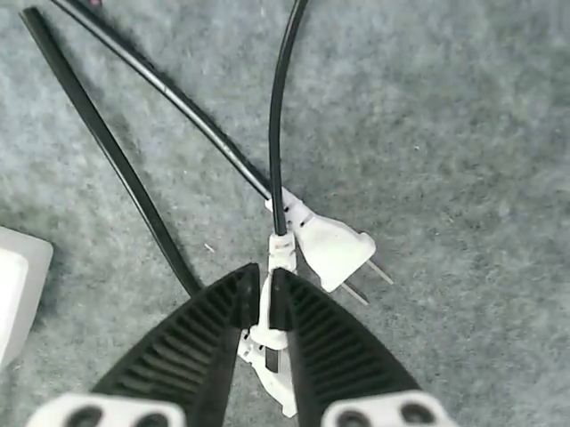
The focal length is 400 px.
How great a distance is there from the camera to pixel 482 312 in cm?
16.1

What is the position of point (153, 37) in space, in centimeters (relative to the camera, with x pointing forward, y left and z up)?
(12.7, 4.0, 5.4)

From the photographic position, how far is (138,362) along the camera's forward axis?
8.7 centimetres

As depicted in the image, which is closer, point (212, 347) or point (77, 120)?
point (212, 347)

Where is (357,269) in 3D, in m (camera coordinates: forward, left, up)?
(0.156, -0.029, -0.023)

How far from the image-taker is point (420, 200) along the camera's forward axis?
0.477 feet

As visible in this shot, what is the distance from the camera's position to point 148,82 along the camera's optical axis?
0.132m

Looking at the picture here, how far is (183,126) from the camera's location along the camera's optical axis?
5.38 inches

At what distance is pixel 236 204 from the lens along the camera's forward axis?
0.146m

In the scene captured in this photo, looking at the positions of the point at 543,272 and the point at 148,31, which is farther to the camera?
the point at 543,272

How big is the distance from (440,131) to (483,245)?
0.047m

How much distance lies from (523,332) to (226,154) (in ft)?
0.449

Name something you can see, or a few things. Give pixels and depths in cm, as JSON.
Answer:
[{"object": "two-prong plug", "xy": [334, 250], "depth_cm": 14.1}]

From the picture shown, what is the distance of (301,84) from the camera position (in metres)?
0.132

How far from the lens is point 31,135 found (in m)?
0.139

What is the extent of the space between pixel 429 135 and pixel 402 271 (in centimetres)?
5.2

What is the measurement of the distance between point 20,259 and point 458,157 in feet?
0.530

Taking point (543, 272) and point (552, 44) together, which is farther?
point (543, 272)
